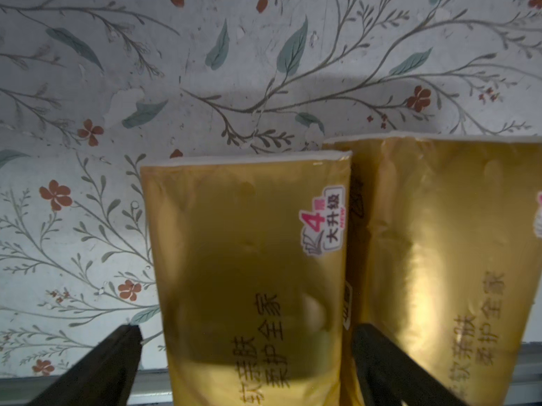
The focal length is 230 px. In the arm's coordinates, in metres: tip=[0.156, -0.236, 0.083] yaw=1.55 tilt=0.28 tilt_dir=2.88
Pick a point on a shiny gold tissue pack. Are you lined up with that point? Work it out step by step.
Shiny gold tissue pack: at (449, 206)
Spot straight below the gripper: (252, 336)
Gap right in the picture ~ 0.075 m
Gap up in the picture ~ 0.050 m
Picture right, in the arm's axes = (cos(yaw), sin(yaw)) = (cos(1.55), sin(1.55)) = (0.021, 1.000)
Picture up, in the arm's axes = (-sin(yaw), cos(yaw)) = (-1.000, 0.021)
Move = gap right * picture right + gap up * picture up = 0.075 * (0.021, 1.000) + 0.050 * (-1.000, 0.021) = (-0.048, 0.076) m
Goal = tip + move = (0.156, -0.236) + (-0.048, 0.076) = (0.108, -0.160) m
Length of the move = sqrt((-0.048)**2 + 0.076**2) = 0.090 m
Lined up (within 0.02 m)? 0.090 >= 0.02, so no
